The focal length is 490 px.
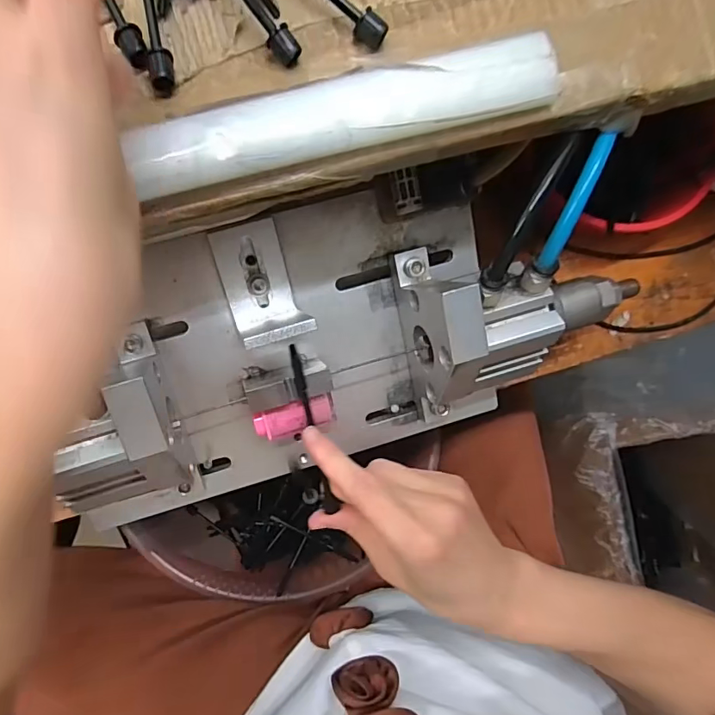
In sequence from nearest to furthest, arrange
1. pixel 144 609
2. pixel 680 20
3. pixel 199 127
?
pixel 199 127
pixel 680 20
pixel 144 609

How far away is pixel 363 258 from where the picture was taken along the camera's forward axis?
298 millimetres

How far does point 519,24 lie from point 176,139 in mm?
150

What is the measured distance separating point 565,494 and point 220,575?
46.6 cm

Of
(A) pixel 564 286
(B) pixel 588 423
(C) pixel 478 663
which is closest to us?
(A) pixel 564 286

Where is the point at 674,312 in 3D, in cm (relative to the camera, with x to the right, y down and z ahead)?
(23.0, -3.1, 39.3)

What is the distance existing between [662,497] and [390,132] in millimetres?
1001

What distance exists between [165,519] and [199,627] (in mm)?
253

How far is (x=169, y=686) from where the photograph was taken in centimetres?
39.7

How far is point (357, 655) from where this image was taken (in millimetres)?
353

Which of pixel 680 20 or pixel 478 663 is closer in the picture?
pixel 680 20

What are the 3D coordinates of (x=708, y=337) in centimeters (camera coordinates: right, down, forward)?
(101.1, -4.9, 156.2)

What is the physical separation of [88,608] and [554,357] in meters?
0.442

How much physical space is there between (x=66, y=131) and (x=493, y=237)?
12.03 inches

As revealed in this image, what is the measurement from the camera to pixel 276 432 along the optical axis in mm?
278

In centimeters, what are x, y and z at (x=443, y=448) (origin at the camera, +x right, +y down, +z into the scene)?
(8.7, 9.9, 52.8)

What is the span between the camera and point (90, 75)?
0.395 feet

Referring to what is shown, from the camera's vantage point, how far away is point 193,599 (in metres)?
0.445

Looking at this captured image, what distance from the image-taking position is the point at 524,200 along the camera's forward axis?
0.349 m

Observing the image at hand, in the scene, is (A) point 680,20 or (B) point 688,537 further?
(B) point 688,537

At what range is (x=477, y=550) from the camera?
25.0cm

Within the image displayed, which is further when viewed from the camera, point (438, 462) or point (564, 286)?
point (438, 462)

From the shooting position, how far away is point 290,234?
280 millimetres
